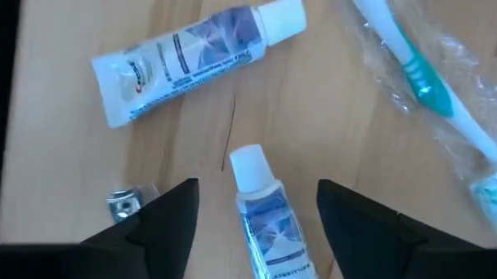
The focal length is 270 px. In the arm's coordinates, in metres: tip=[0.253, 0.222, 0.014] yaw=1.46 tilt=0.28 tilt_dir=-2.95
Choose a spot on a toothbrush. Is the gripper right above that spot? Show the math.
Toothbrush: pixel (421, 81)
Going straight down, the gripper lands at: (261, 185)
Offset right in the image ≈ 0.070 m
Offset up in the image ≈ 0.046 m
Image right, in the arm's axes = (cos(yaw), sin(yaw)) = (cos(1.46), sin(1.46)) = (0.111, 0.994)
Image up, in the arm's axes = (-sin(yaw), cos(yaw)) = (-0.994, 0.111)
Move = offset right × image right + offset up × image up = 0.070 × (0.111, 0.994) + 0.046 × (-0.994, 0.111) = (-0.038, 0.075) m
Target = tip + move = (0.253, 0.222) + (-0.038, 0.075) = (0.215, 0.297) m
Length of the move = √((-0.038)² + 0.075²) = 0.084 m
Lined up (within 0.02 m)? 0.084 ≥ 0.02, so no
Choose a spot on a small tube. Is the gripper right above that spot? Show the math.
Small tube: pixel (266, 216)
Going straight down, the gripper lands at: (261, 185)
Offset right in the image ≈ 0.003 m
Offset up in the image ≈ -0.015 m
Image right, in the arm's axes = (cos(yaw), sin(yaw)) = (cos(1.46), sin(1.46)) = (0.111, 0.994)
Image up, in the arm's axes = (-sin(yaw), cos(yaw)) = (-0.994, 0.111)
Move = offset right × image right + offset up × image up = 0.003 × (0.111, 0.994) + (-0.015) × (-0.994, 0.111) = (0.015, 0.001) m
Target = tip + move = (0.253, 0.222) + (0.015, 0.001) = (0.268, 0.223) m
Length of the move = √(0.015² + 0.001²) = 0.015 m
Lined up (within 0.02 m)? 0.015 < 0.02, so yes
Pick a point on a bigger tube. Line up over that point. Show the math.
Bigger tube: pixel (196, 53)
Going straight down, the gripper lands at: (261, 185)
Offset right in the image ≈ -0.028 m
Offset up in the image ≈ 0.057 m
Image right, in the arm's axes = (cos(yaw), sin(yaw)) = (cos(1.46), sin(1.46)) = (0.111, 0.994)
Image up, in the arm's axes = (-sin(yaw), cos(yaw)) = (-0.994, 0.111)
Move = offset right × image right + offset up × image up = -0.028 × (0.111, 0.994) + 0.057 × (-0.994, 0.111) = (-0.060, -0.022) m
Target = tip + move = (0.253, 0.222) + (-0.060, -0.022) = (0.193, 0.200) m
Length of the move = √((-0.060)² + (-0.022)²) = 0.064 m
Lined up before moving (within 0.02 m)? 0.064 ≥ 0.02, so no
